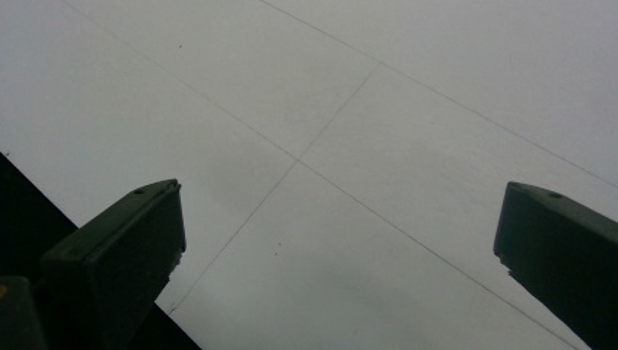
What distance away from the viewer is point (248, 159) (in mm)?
196

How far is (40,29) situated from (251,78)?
6.97 inches

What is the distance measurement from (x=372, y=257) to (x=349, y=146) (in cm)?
6.8

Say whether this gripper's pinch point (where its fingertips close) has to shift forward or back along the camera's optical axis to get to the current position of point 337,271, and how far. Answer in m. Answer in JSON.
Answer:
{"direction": "forward", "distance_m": 0.057}

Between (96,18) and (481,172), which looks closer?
(481,172)

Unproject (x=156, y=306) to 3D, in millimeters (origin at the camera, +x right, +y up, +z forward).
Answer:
(-80, -69, 165)

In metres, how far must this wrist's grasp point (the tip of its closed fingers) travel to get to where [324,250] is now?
0.07

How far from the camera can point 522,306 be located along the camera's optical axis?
159 millimetres

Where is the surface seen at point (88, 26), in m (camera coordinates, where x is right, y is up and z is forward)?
(-0.171, 0.115, 0.245)

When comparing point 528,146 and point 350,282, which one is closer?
point 350,282

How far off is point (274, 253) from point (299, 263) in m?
0.01

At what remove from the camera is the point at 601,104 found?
0.657ft

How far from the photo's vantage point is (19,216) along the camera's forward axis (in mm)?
186

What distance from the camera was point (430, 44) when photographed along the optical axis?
22.4cm

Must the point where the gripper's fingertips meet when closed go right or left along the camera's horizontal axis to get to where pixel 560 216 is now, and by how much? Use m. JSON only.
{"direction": "right", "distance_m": 0.048}

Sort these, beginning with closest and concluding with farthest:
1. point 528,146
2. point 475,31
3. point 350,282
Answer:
1. point 350,282
2. point 528,146
3. point 475,31

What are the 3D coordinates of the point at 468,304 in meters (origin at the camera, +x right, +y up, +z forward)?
(0.082, -0.066, 0.160)

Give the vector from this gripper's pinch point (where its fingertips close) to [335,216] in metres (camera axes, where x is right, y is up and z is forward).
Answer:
(0.007, -0.017, 0.068)

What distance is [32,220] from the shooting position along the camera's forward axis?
7.28 inches

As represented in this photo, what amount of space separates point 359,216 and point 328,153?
4.3cm

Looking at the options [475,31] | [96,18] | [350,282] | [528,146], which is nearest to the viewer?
[350,282]

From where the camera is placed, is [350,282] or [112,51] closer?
[350,282]

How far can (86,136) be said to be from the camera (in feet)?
0.68

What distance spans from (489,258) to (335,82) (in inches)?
5.55

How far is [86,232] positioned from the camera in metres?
0.06

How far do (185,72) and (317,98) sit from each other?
0.10m

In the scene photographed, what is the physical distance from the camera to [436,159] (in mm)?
191
